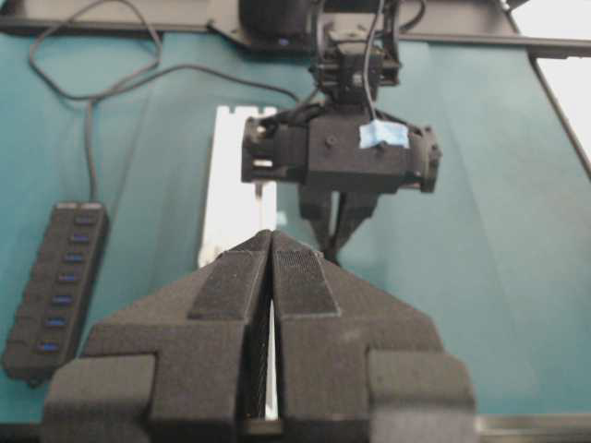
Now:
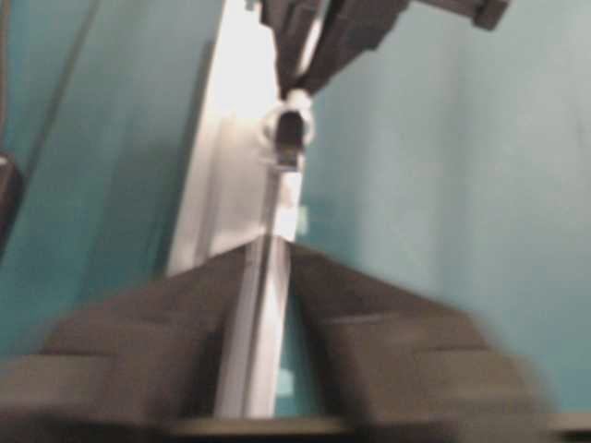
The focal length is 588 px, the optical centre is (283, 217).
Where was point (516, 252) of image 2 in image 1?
[423, 217]
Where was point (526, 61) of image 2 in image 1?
[415, 116]
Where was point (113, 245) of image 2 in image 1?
[169, 244]
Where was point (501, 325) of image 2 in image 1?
[418, 256]
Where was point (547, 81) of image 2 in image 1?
[430, 125]
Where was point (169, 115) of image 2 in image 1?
[192, 175]
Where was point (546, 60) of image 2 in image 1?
[428, 114]
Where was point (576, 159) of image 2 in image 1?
[456, 163]
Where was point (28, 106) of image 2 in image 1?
[107, 182]
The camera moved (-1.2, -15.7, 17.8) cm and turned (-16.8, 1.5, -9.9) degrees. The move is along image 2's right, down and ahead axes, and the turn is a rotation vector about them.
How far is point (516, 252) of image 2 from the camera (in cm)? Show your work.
In image 1: (423, 217)
Lens distortion: small
With the camera's turn undone = (423, 217) rotated by (16.8, -1.5, 9.9) degrees = (425, 65)
Parallax in y = 65 - 252 = -187 px
Pixels from centre = 65 - 217 = -152 px
Depth = (focal length * move down - pixels from centre * move ahead) / parallax = (588 * (-15.7) - (-152) * 17.8) / (-187) = (-9231.6 - (-2705.6)) / (-187) = -6526 / (-187) = 34.9 cm
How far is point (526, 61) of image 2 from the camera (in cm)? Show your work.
In image 1: (415, 116)
Lens distortion: small
With the camera's turn undone = (415, 116) rotated by (16.8, -1.5, 9.9) degrees = (443, -48)
Parallax in y = -48 - 61 = -109 px
Pixels from centre = -48 - 217 = -265 px
Depth = (focal length * move down - pixels from centre * move ahead) / parallax = (588 * (-15.7) - (-265) * 17.8) / (-109) = (-9231.6 - (-4717)) / (-109) = -4514.6 / (-109) = 41.4 cm
